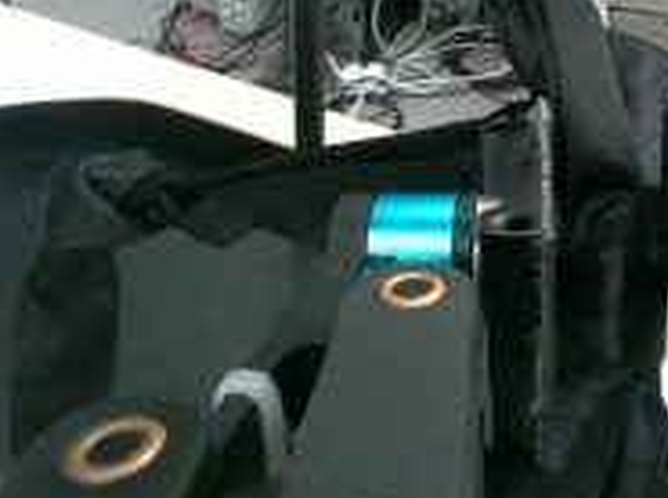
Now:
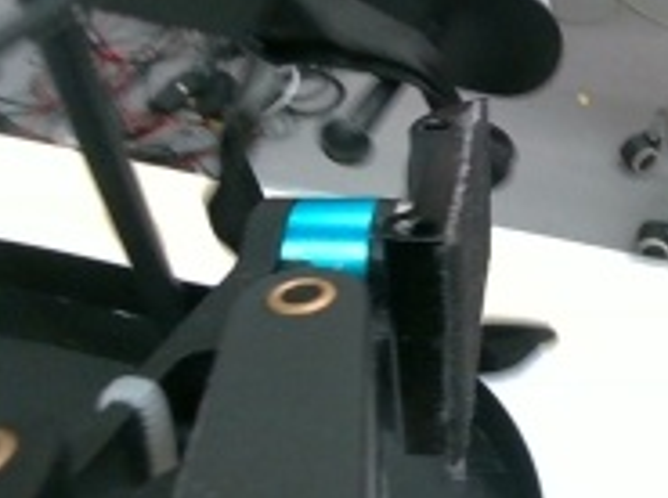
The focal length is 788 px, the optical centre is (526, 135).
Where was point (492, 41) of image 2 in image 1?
out of view
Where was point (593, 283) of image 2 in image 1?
out of view
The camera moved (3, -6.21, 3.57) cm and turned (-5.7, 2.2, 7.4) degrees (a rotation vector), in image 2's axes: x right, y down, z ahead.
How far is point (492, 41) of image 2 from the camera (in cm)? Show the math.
Same point in image 1: out of view, so can't triangulate
Depth ≈ 15.2 cm
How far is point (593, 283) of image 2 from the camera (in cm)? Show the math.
Same point in image 1: out of view, so can't triangulate
Depth ≈ 33.6 cm
